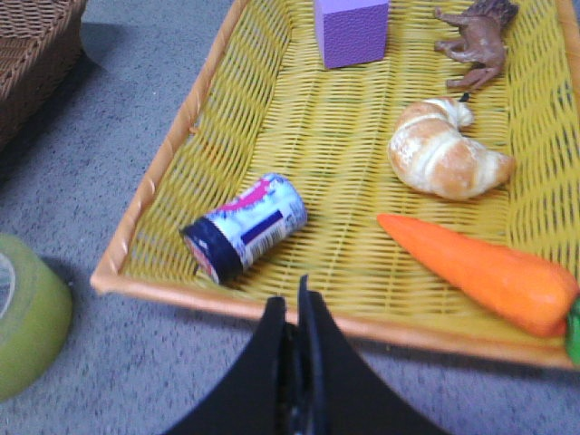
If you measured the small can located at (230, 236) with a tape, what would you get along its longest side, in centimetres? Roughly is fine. 8 centimeters.
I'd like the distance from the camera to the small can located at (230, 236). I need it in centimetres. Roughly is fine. 29 centimeters.
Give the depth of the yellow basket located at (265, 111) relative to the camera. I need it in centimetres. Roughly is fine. 43 centimeters.
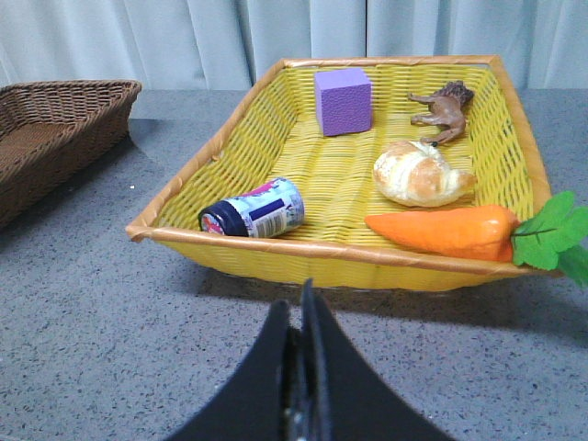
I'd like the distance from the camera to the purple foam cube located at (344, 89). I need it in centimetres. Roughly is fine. 53 centimeters.
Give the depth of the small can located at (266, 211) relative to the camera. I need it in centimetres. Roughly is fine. 37 centimeters.
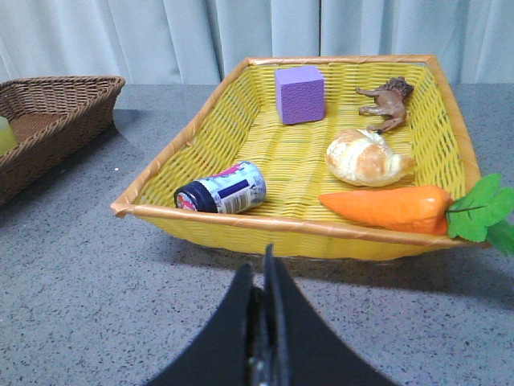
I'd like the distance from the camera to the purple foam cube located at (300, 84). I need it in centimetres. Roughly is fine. 53 centimeters.
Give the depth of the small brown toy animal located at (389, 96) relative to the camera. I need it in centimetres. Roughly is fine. 53 centimeters.
